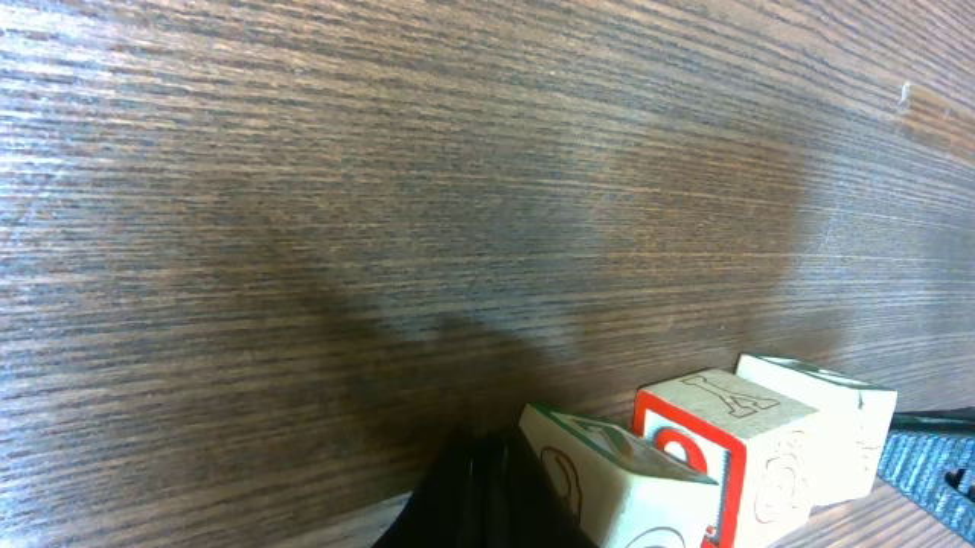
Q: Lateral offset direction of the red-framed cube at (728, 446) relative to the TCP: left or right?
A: right
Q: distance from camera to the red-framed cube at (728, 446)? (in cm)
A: around 10 centimeters
